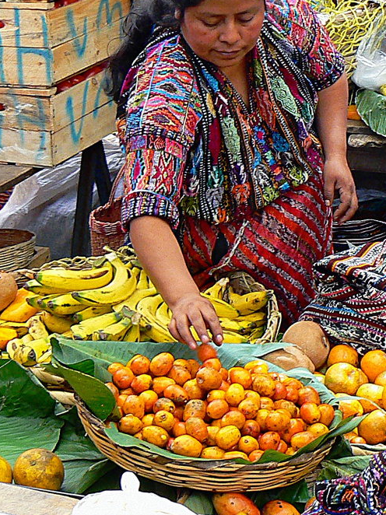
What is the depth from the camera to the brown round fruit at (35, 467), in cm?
166.9
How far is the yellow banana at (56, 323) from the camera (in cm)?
228.1
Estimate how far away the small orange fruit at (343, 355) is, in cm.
244.5
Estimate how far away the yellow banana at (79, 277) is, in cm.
233.8
